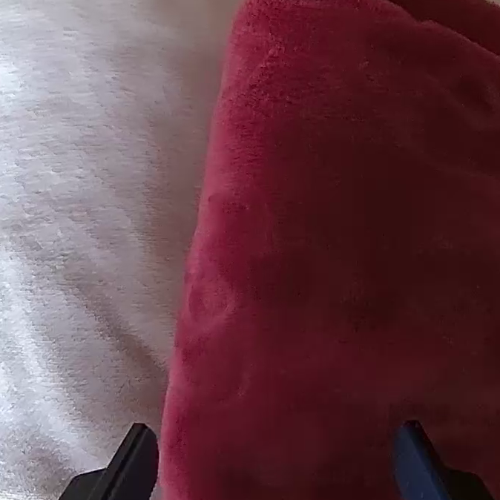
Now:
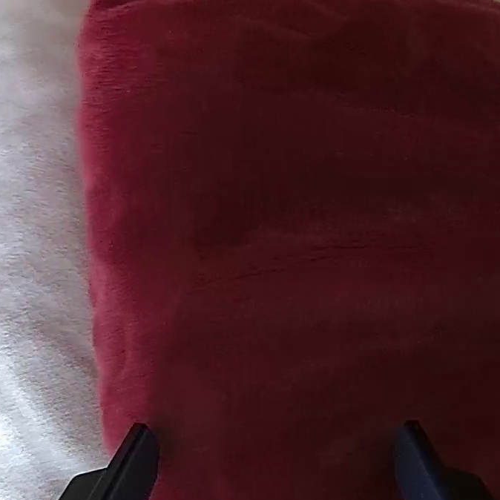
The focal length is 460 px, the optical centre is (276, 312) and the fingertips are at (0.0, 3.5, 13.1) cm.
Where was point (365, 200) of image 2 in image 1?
[468, 280]
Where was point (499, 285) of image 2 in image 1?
out of view
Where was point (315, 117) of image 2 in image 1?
[459, 198]
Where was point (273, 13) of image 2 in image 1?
[457, 78]
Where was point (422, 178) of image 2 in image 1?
out of view
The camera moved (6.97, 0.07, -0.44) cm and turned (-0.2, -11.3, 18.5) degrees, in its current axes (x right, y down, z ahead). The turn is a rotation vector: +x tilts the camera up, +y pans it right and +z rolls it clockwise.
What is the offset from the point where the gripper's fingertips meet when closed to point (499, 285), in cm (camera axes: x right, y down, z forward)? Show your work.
Match in image 1: out of view, so can't triangulate
Depth by eye ~ 15.1 cm
Right of the camera ~ 8.0 cm
Down from the camera ~ -0.9 cm
From the fingertips = (right, down, depth) - fingertips = (8.0, -0.9, 15.1) - (0.0, 3.5, 13.1) = (8.0, -4.4, 2.0) cm
Is that point where the fingertips would close? no
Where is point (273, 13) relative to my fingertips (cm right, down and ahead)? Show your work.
Match in image 1: (457, 78)
Lens distortion: too large to triangulate
Depth by eye ~ 13.6 cm
Right of the camera ~ -0.1 cm
Down from the camera ~ -10.4 cm
From the fingertips = (right, down, depth) - fingertips = (-0.1, -10.4, 13.6) - (0.0, 3.5, 13.1) = (-0.1, -13.9, 0.5) cm
Is that point where the fingertips would close? no
